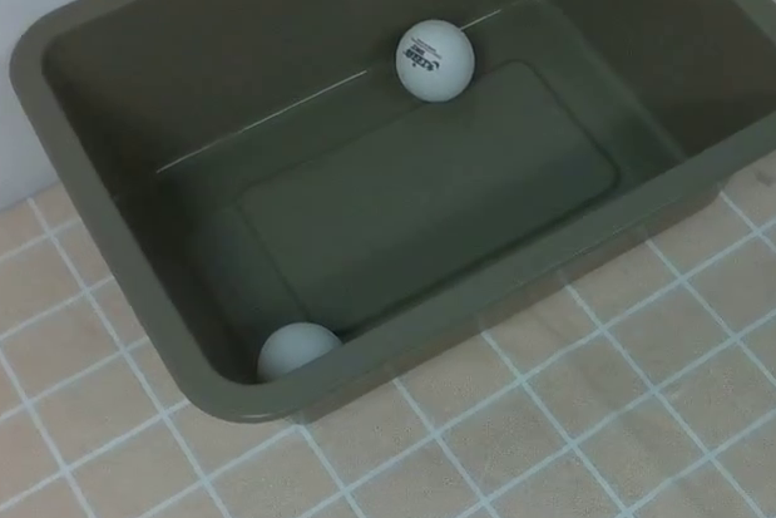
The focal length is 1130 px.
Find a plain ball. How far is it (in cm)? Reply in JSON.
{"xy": [435, 59], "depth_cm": 56.7}
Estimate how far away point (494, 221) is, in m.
0.564
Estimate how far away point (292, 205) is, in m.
0.566
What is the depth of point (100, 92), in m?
0.520
